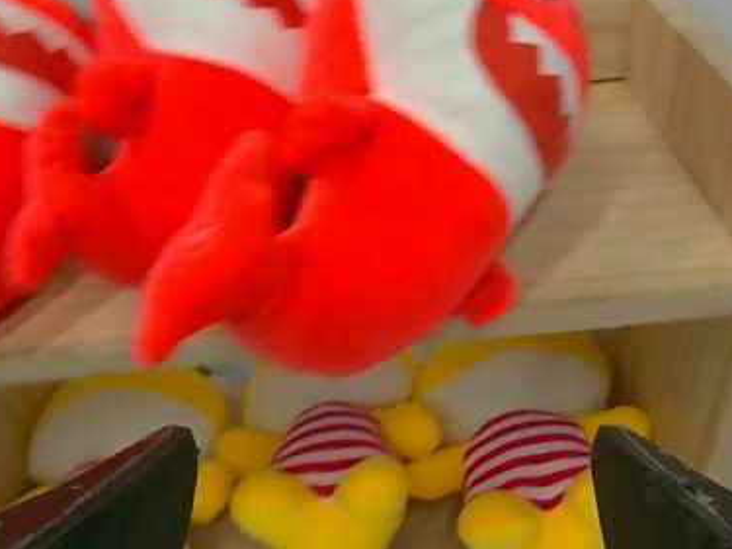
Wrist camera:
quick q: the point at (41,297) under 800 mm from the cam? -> yep
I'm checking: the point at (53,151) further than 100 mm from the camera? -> yep
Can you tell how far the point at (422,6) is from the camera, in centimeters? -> 25.6 cm
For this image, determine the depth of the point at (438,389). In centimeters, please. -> 44.7 cm
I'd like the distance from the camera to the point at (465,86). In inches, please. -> 10.0 in
